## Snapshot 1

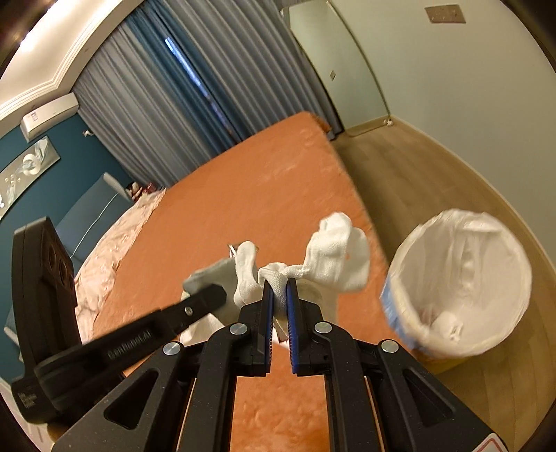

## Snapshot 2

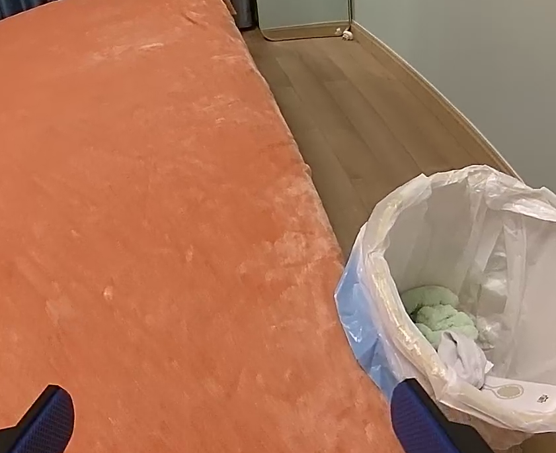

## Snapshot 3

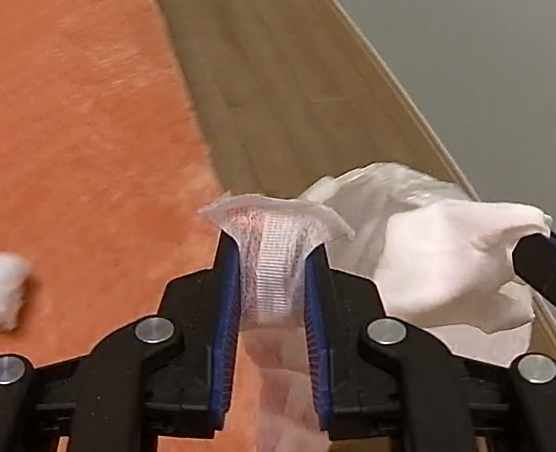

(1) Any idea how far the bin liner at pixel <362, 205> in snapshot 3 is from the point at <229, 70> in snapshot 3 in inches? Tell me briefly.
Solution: approx 36.1in
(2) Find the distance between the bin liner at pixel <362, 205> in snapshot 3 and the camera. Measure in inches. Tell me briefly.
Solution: Roughly 19.9in from the viewpoint.
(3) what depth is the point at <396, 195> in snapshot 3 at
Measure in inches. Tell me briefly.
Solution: About 19.6in from the camera.
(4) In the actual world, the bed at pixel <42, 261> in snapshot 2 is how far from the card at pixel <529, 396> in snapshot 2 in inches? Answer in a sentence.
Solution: The distance is about 18.7in.
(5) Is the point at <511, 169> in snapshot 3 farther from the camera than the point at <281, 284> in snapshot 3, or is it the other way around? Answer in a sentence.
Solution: The point at <511, 169> in snapshot 3 is farther.
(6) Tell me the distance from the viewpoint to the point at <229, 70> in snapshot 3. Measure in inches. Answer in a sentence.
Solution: The point at <229, 70> in snapshot 3 sits about 51.2in away.
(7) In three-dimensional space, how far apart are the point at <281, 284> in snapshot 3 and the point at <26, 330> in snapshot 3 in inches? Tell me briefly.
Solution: 11.9in
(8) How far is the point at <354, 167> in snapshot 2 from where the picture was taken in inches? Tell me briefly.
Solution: Looks like 47.3in.
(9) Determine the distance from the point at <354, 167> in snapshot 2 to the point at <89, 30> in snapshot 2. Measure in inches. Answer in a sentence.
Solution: It's about 32.4in.
